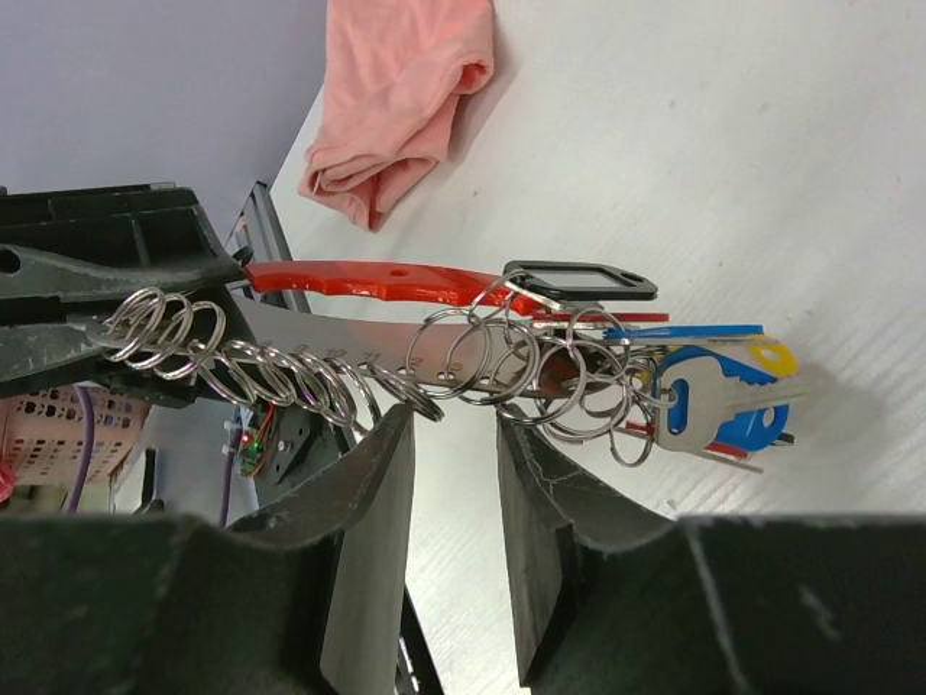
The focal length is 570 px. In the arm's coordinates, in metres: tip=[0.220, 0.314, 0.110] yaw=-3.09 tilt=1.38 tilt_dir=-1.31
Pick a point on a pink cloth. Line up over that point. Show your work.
Pink cloth: at (402, 57)
Spot straight below the gripper: (455, 413)
Gap right in the image: about -0.130 m
Gap up in the image: about 0.303 m
Image right, in the arm's axes = (cos(yaw), sin(yaw)) = (cos(-3.09), sin(-3.09)) = (-0.999, -0.052)
Image up, in the arm's axes = (-sin(yaw), cos(yaw)) = (0.052, -0.999)
Move = gap right * image right + gap up * image up = -0.130 * (-0.999, -0.052) + 0.303 * (0.052, -0.999) = (0.146, -0.296) m
Target = tip + move = (0.220, 0.314) + (0.146, -0.296) = (0.366, 0.018) m
Length of the move = sqrt(0.146^2 + (-0.296)^2) = 0.330 m
Already lined up (within 0.02 m)? 0.330 >= 0.02, so no
